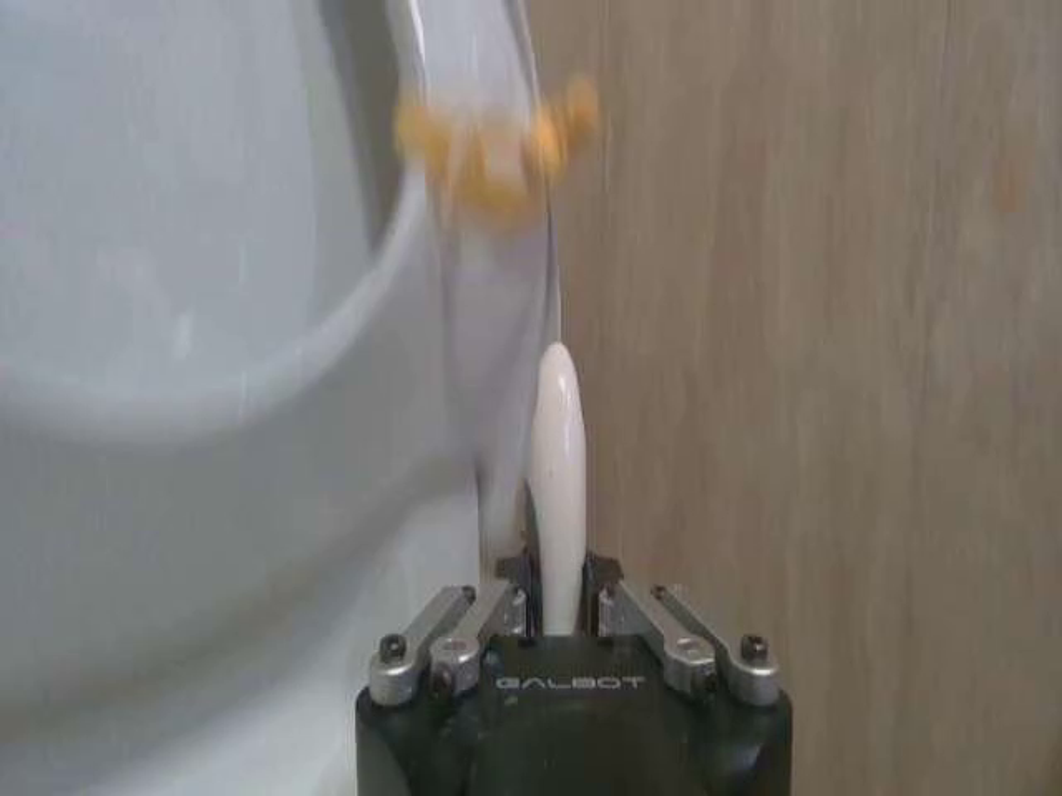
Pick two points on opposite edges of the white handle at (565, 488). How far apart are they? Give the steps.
Actual size ≈ 2.0 cm
Edge pixels: (530, 488), (586, 488)
Apparent size = 586 − 530 = 56 px
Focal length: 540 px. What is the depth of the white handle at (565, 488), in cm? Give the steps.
Distance = focal length × actual size / apparent size = 540 × 2.0 / 56 = 19.3 cm
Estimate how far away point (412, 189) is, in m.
0.23
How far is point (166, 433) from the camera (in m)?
0.15
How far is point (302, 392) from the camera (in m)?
0.19
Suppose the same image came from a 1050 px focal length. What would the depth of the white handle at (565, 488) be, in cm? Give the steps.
Distance = focal length × actual size / apparent size = 1050 × 2.0 / 56 = 37.5 cm
